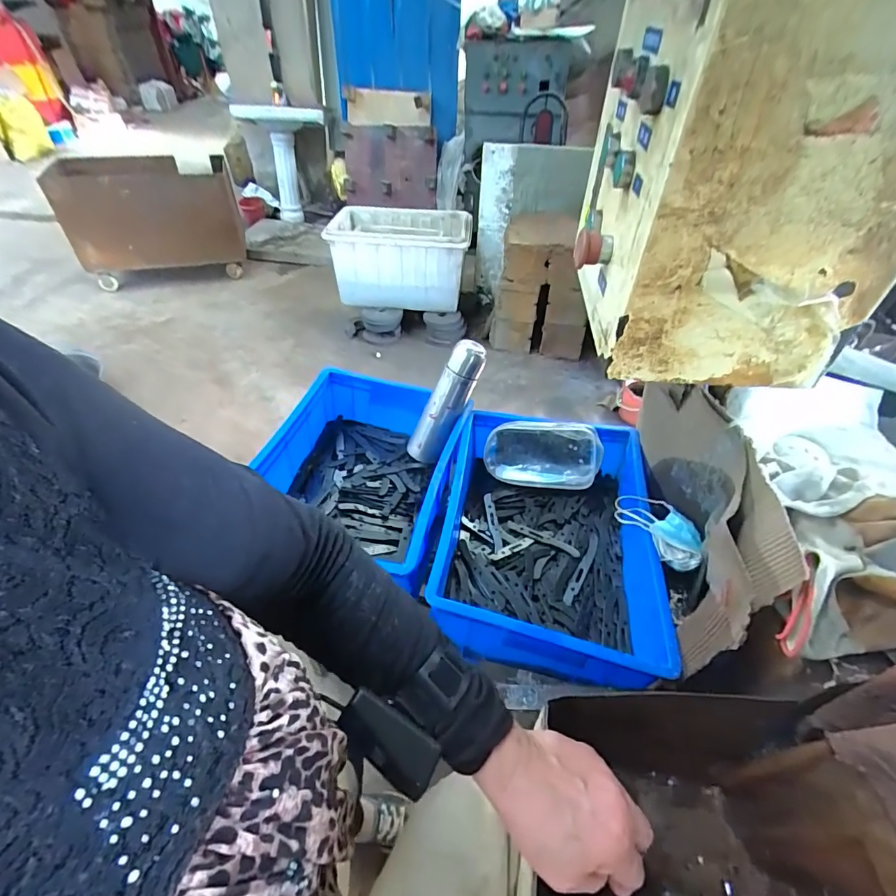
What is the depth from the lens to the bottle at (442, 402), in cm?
79.4
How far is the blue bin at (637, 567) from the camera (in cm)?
68.1
